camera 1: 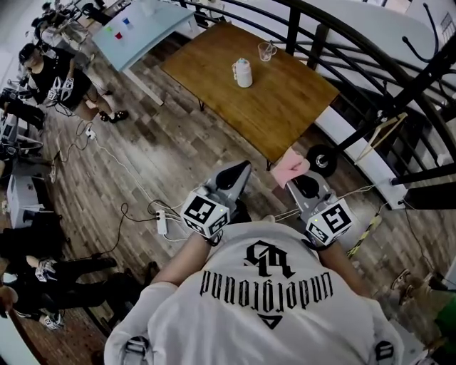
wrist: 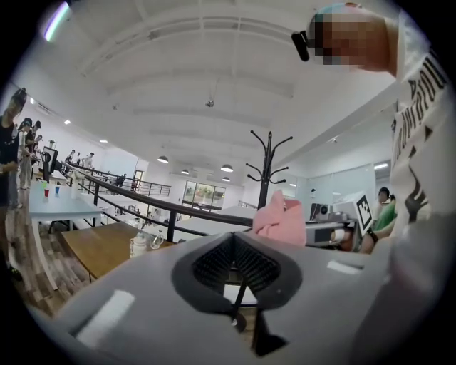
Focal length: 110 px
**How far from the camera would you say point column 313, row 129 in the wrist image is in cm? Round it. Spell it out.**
one hundred twenty-one centimetres

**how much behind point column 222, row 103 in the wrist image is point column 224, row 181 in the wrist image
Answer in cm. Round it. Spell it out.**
four hundred seventy-four centimetres

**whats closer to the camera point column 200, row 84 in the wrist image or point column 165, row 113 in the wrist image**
point column 200, row 84 in the wrist image

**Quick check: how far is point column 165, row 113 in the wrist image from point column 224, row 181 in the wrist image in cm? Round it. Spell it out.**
five hundred twenty-seven centimetres

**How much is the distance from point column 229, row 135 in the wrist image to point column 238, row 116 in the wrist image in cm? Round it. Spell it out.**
one hundred fifteen centimetres

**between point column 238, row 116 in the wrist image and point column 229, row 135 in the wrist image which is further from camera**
point column 229, row 135 in the wrist image

